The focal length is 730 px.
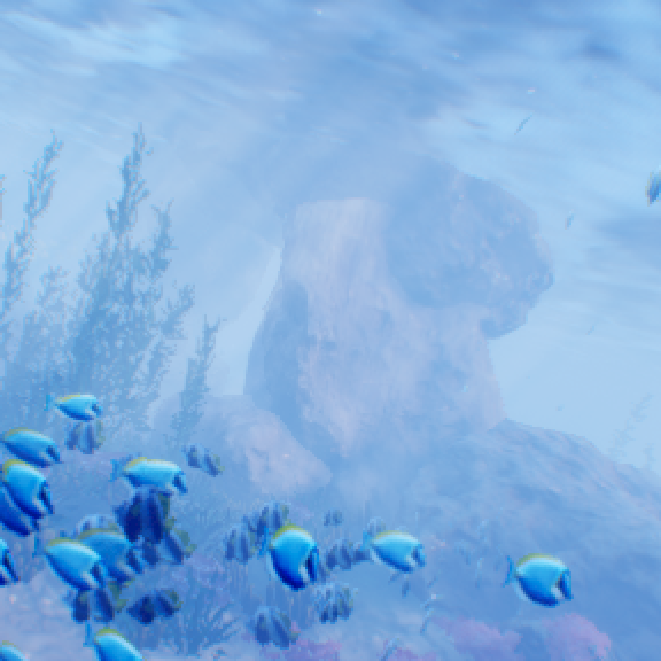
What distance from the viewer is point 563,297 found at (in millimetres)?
43571

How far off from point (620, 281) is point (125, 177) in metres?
25.5

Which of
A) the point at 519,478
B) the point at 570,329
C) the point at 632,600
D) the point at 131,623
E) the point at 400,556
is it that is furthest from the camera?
the point at 570,329

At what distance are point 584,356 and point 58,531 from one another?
218 ft

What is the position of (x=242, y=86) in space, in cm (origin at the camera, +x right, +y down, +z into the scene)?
(-289, -759, 2438)

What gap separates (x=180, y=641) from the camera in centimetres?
1174

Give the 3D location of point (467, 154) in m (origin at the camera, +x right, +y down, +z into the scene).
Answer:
(4.15, -5.25, 23.93)

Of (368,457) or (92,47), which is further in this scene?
(92,47)

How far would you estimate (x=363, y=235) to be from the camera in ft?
80.2

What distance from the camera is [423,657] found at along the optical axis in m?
13.4

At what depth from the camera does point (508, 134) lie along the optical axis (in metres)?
21.1

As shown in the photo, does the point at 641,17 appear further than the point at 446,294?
No

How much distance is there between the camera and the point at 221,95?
26087 mm

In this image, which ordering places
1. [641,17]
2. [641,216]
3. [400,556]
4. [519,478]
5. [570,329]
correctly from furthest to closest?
[570,329] > [641,216] > [519,478] > [641,17] > [400,556]

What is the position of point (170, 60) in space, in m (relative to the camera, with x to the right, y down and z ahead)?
(-5.11, -8.34, 24.17)

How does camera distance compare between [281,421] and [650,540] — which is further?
[281,421]

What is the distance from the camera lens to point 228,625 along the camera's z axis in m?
13.7

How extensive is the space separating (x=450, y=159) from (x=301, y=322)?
25.2 ft

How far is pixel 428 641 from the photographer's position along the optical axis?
14.7 meters

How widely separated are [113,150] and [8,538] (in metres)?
35.1

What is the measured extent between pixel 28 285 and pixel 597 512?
114ft

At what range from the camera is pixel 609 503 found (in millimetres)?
18990

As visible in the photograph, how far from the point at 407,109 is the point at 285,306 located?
6462mm
